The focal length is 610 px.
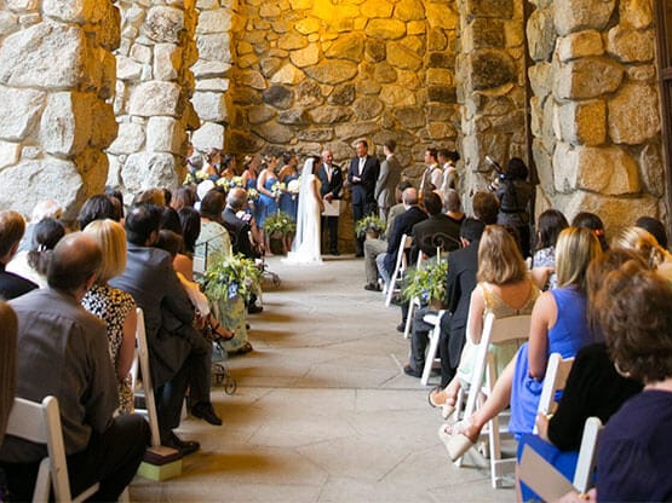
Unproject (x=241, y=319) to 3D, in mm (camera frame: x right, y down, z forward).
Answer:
(-674, 488, 4399)

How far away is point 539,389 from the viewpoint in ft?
7.32

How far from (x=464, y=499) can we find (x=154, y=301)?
1591 mm

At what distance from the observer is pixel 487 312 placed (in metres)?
2.85

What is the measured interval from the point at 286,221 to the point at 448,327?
6638 mm

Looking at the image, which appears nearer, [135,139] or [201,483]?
[201,483]

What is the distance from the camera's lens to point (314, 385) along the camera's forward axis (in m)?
3.73

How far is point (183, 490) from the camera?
2425 mm

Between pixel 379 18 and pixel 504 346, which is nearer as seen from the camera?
pixel 504 346

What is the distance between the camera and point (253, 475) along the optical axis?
2.54 metres

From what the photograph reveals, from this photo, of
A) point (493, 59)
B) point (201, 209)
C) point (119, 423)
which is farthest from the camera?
point (493, 59)

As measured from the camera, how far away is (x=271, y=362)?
4.27 meters

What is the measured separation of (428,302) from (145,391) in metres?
2.12

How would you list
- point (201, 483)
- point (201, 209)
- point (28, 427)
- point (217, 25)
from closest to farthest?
point (28, 427), point (201, 483), point (201, 209), point (217, 25)

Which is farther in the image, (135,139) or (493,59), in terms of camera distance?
(493,59)

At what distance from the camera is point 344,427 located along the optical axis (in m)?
3.06

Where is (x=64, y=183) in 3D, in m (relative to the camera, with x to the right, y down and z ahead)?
(-1.46, -0.37, 3.33)

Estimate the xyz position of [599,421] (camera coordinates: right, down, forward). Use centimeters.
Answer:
(67, 43, 154)

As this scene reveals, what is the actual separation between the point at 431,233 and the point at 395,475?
269 centimetres

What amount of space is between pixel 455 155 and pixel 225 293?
648cm

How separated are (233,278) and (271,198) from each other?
5.86 meters

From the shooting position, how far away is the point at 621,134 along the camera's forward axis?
407 centimetres

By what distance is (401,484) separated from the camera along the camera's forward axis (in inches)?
96.1
